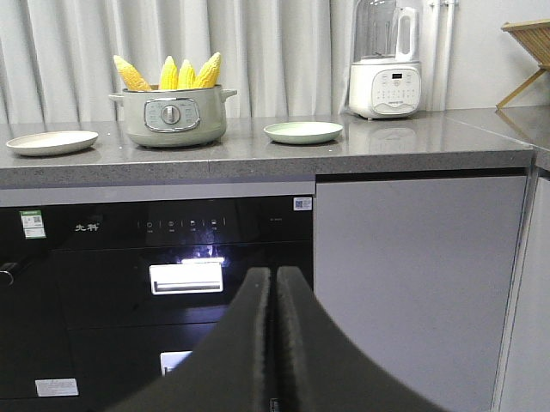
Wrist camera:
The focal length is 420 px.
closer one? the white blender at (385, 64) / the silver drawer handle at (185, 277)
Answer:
The silver drawer handle.
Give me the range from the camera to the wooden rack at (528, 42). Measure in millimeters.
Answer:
1325 mm.
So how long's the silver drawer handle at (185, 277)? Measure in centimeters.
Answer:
16.5 cm.
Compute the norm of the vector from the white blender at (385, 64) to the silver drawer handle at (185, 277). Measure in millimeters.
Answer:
827 mm.
